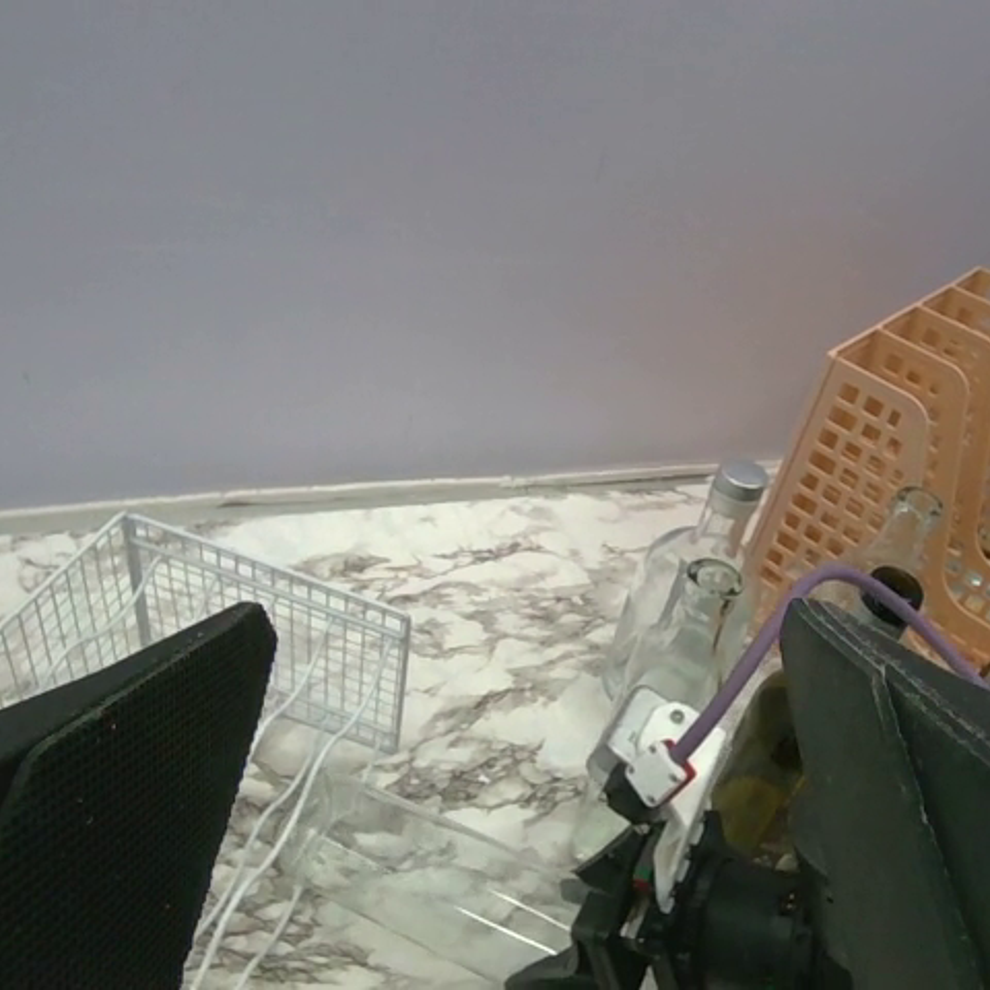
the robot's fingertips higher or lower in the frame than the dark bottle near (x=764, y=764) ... Higher.
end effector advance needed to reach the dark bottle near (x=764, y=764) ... 12.5 cm.
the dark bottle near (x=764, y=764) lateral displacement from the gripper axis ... 11.6 cm to the right.
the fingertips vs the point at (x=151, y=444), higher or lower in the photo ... Lower.
